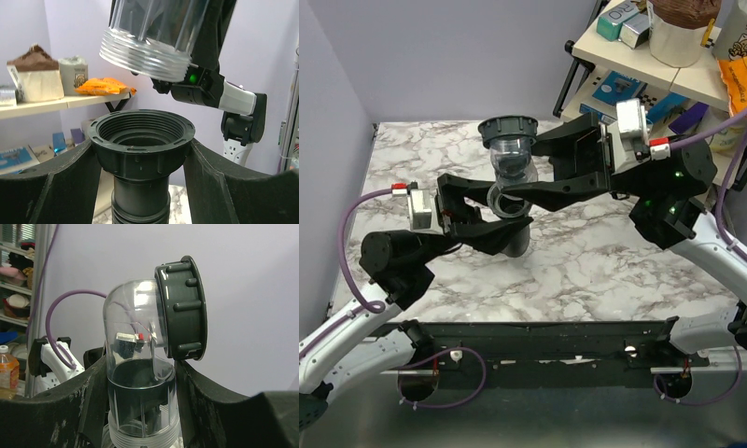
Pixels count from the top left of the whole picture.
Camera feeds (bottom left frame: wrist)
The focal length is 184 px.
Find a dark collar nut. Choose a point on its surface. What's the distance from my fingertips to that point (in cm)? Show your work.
Where the fingertips would meet: pixel (143, 361), depth ≈ 14.9 cm
Dark collar nut: pixel (183, 308), depth ≈ 9.7 cm
Forward = object depth - fingertip depth = 9.7 - 14.9 = -5.2 cm
Right of the fingertips ≈ 2.3 cm
Down from the fingertips ≈ -3.5 cm
Distance = sqrt(forward^2 + right^2 + down^2) = sqrt((-5.2)^2 + 2.3^2 + (-3.5)^2) = 6.7 cm
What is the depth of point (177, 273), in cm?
10.2
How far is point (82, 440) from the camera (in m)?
0.083
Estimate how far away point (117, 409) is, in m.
0.118
